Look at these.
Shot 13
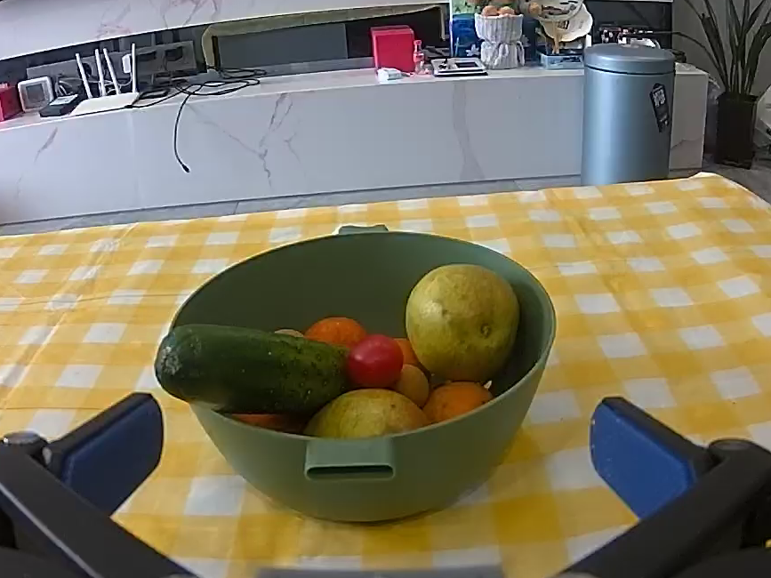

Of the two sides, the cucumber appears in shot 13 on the left.
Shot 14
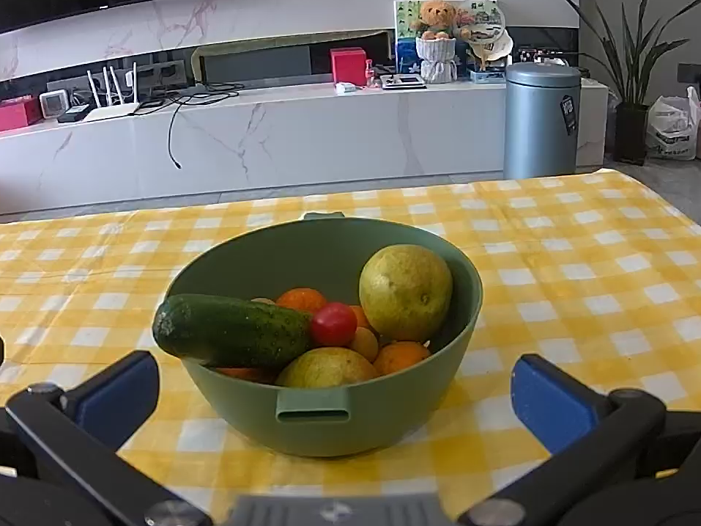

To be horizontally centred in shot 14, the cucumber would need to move right.
